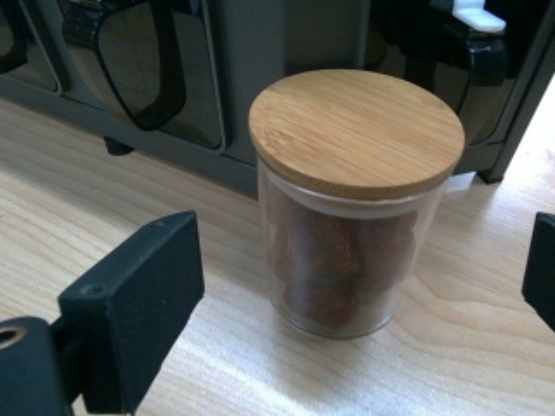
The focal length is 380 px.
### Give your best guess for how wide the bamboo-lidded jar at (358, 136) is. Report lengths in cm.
Something like 4.7 cm.

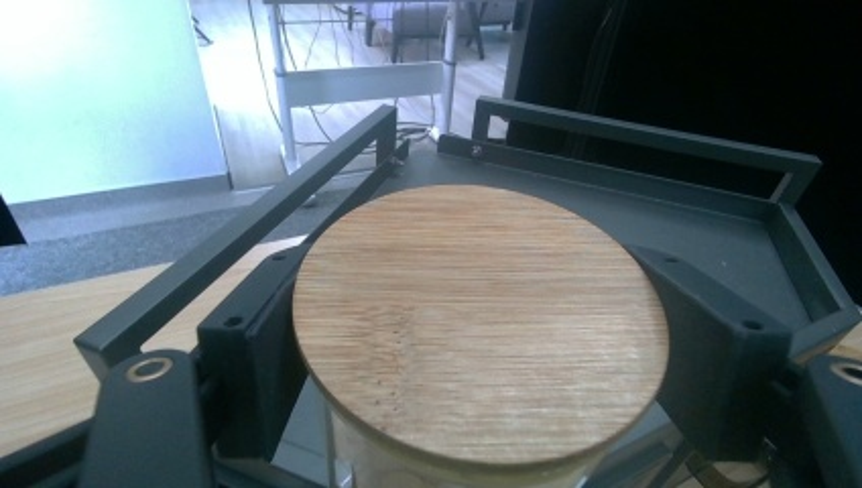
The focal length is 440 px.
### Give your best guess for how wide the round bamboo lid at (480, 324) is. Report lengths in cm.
Something like 6.3 cm.

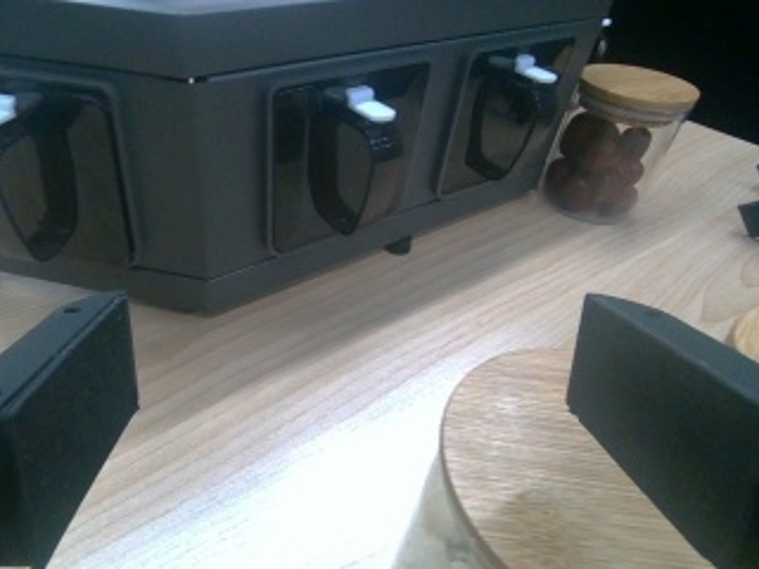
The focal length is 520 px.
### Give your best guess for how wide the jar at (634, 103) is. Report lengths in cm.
Something like 4.7 cm.

